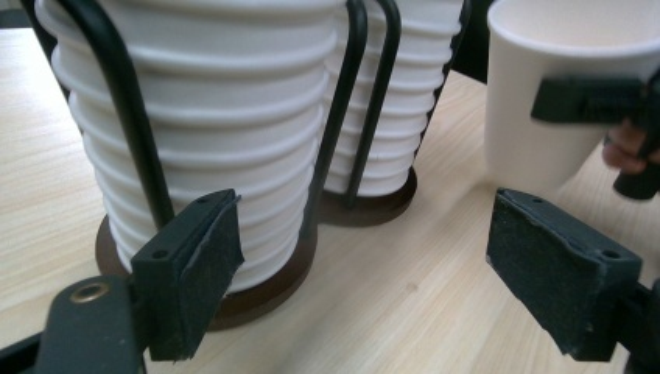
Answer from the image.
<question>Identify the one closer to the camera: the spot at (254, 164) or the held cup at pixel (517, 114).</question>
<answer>The spot at (254, 164), I think.</answer>
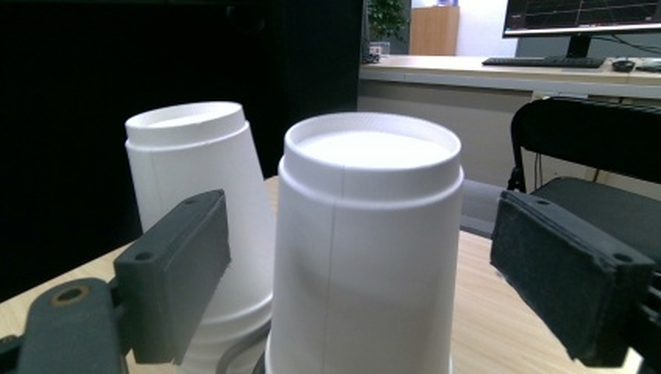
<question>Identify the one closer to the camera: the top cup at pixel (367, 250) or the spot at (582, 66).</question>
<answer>The top cup at pixel (367, 250), I think.</answer>
